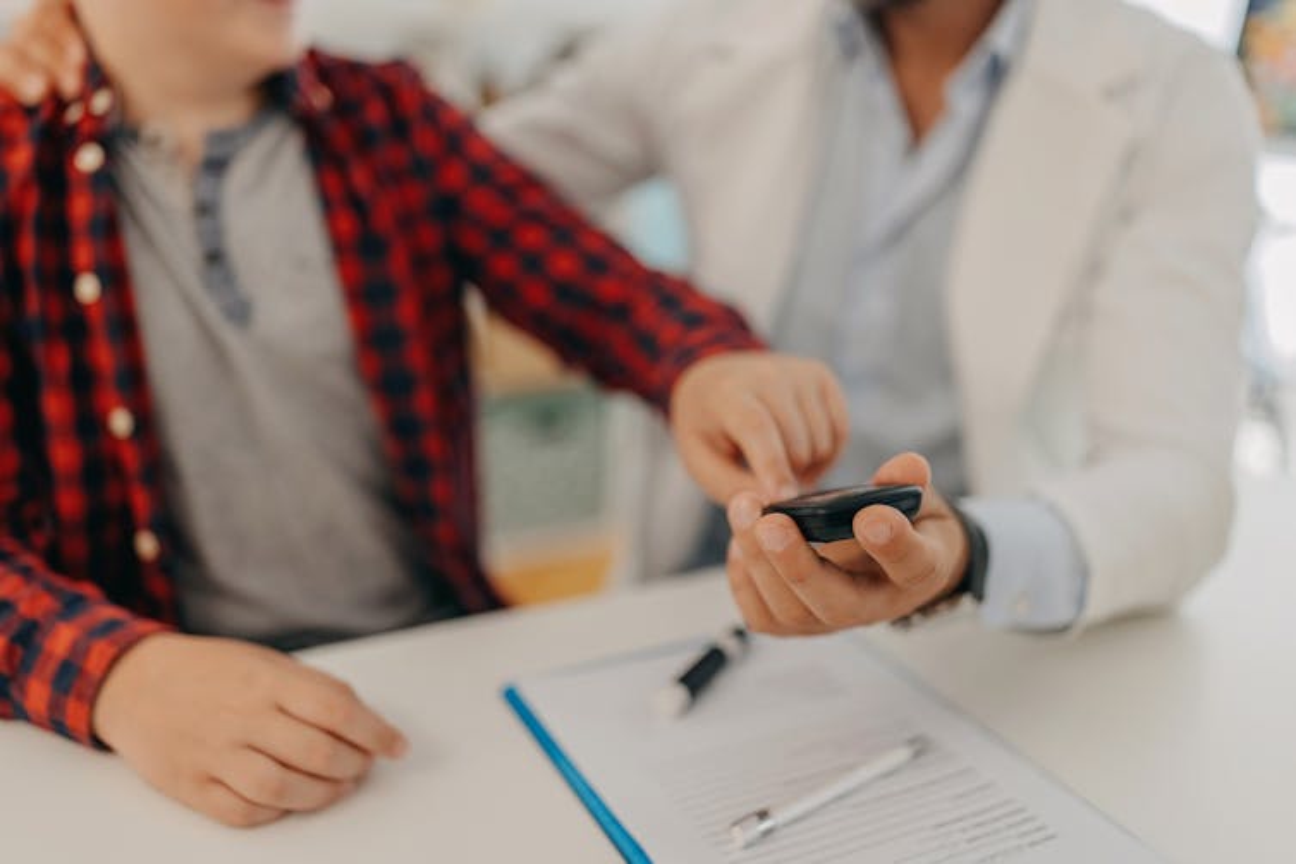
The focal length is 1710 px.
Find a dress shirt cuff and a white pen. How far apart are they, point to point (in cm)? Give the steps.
Dress shirt cuff: at (1028, 565), depth ≈ 106.9 cm
White pen: at (824, 794), depth ≈ 92.0 cm
Difference across the image ≈ 18.1 cm
Depth difference = 106.9 - 92.0 = 14.9 cm
Distance = sqrt(difference across the image^2 + depth difference^2) = sqrt(18.1^2 + 14.9^2) = 23.4 cm
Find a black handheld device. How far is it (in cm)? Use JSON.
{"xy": [843, 509], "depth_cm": 87.3}
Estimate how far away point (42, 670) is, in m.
0.97
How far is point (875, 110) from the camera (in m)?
1.42
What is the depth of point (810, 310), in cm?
145.0
